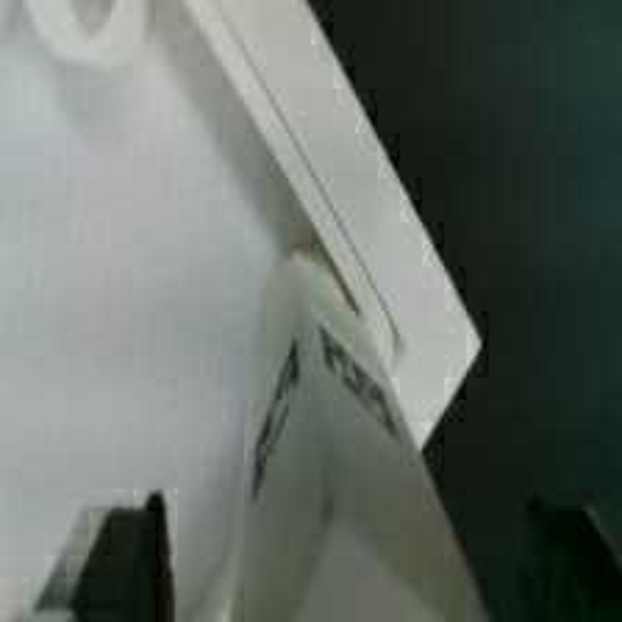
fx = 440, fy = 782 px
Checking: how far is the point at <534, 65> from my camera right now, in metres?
0.179 metres
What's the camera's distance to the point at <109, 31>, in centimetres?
14.1 centimetres
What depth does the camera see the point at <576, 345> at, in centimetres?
19.7 centimetres
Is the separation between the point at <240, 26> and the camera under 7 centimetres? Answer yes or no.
no
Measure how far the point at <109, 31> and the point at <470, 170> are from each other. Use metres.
0.138 metres
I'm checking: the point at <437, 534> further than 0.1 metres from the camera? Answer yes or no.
no
